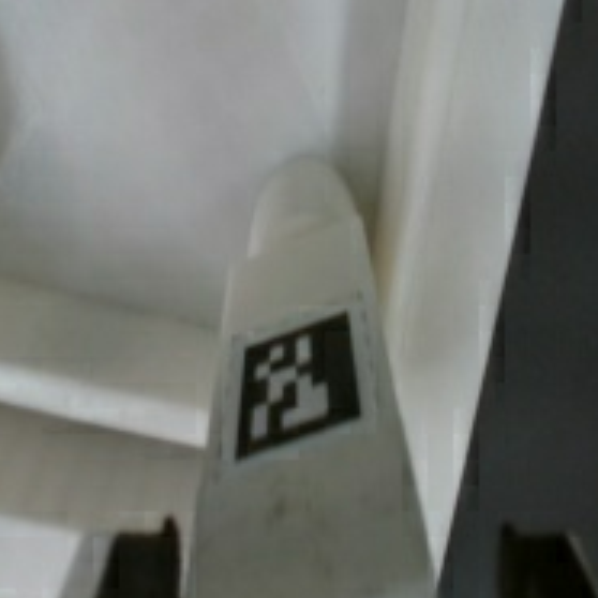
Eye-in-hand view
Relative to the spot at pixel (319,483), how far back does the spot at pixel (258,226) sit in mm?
69 millimeters
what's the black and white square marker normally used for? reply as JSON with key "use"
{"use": "letting a camera identify and track the position of the part it's stuck on"}
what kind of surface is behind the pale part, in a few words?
plain, whitish smooth surface
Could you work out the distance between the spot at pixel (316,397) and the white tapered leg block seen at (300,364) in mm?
7 millimeters
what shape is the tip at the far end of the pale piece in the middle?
The far tip is rounded, like a dome.
